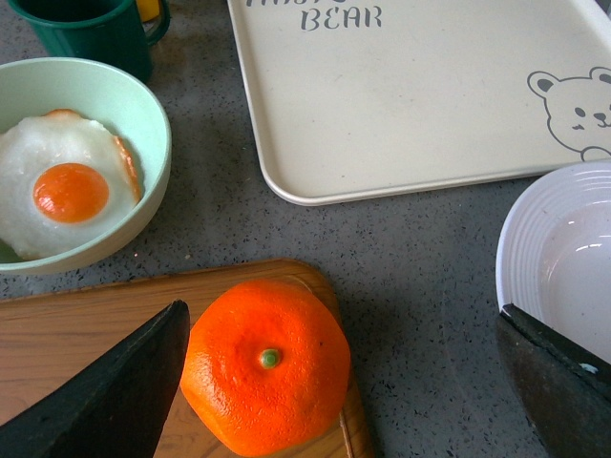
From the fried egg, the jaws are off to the right as seen in the photo.
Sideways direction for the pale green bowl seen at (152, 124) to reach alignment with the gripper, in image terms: right.
